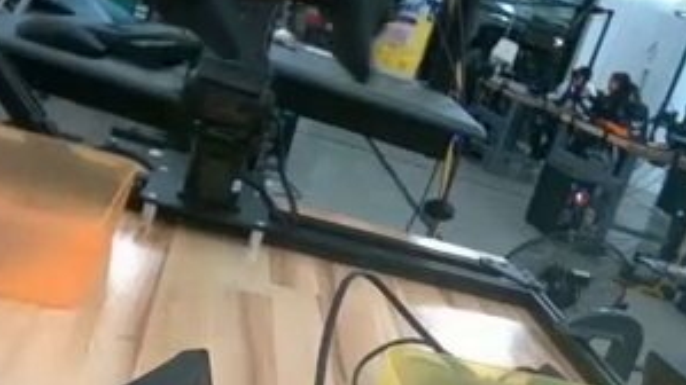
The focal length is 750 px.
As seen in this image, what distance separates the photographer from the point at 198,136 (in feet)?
2.421

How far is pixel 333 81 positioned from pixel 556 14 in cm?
467.5

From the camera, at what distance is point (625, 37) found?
5.292m

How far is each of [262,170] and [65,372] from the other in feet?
1.325

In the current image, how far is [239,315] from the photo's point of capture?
0.582 meters

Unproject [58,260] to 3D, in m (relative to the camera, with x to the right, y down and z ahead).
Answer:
(-0.190, 0.046, 0.499)

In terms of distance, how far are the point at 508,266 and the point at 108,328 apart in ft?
1.828

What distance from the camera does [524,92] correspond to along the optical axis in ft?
17.455

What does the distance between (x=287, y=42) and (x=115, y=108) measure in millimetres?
324

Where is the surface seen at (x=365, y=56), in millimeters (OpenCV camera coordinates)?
(14, -79, 441)

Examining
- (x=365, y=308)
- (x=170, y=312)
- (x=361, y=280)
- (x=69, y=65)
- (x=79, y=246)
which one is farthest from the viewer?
(x=69, y=65)

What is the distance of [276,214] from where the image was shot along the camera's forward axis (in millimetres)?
795

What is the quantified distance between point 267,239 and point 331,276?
3.33 inches

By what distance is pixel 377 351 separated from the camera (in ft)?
1.913

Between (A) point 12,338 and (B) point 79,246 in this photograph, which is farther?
(B) point 79,246

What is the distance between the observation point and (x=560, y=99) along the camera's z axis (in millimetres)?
5203

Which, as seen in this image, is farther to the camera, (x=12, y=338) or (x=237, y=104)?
(x=237, y=104)

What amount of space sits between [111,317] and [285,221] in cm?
30.8

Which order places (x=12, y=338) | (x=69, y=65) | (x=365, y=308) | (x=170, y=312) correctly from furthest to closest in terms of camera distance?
(x=69, y=65), (x=365, y=308), (x=170, y=312), (x=12, y=338)

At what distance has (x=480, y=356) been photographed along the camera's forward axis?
0.652m

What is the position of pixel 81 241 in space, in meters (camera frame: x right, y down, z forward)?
(-0.174, 0.034, 0.498)

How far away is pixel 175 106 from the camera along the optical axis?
1056 mm

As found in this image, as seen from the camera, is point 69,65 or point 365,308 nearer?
point 365,308
